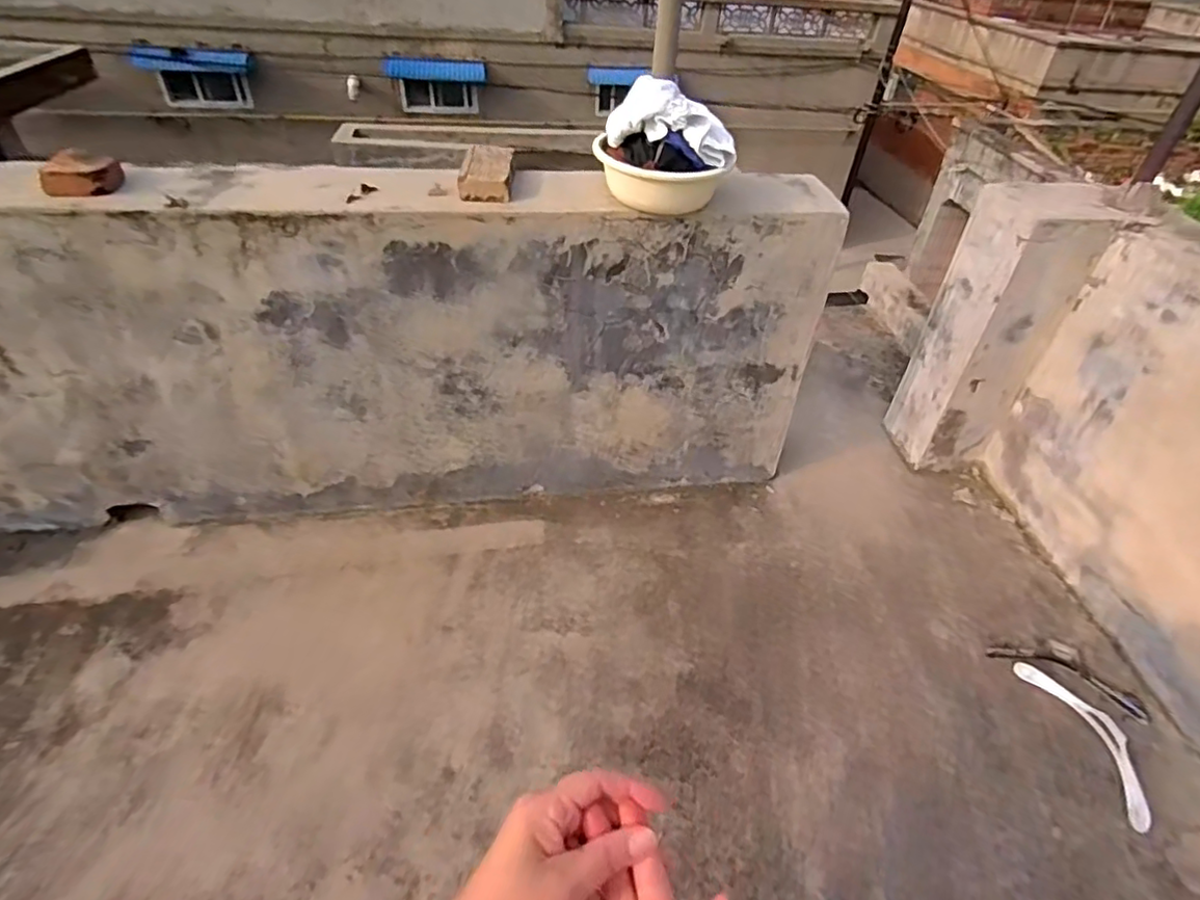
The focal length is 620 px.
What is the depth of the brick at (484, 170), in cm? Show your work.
Endpoints: (484, 144), (484, 202)
Actual span ~ 13.9 cm
Span in pixels = 202 - 144 = 58 px
Distance from the camera = focal length * actual span / span in pixels = 620 * 13.9 / 58 = 148.6 cm
